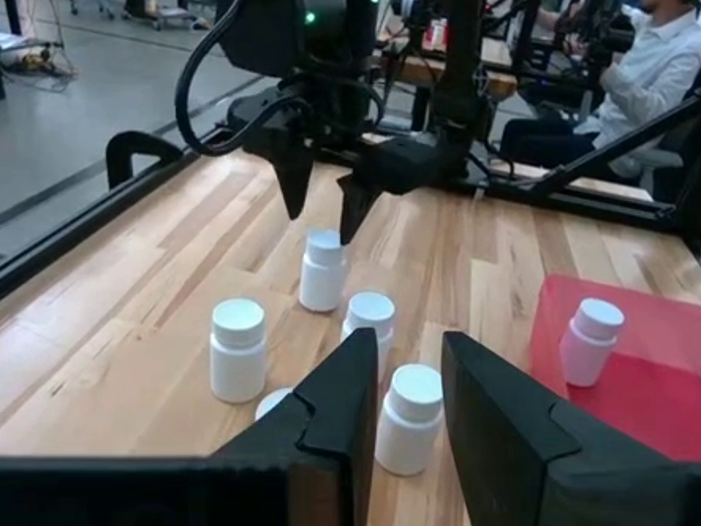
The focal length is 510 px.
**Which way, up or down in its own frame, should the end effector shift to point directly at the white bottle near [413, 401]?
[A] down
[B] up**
[A]

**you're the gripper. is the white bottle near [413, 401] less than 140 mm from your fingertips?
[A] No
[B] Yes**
[A]

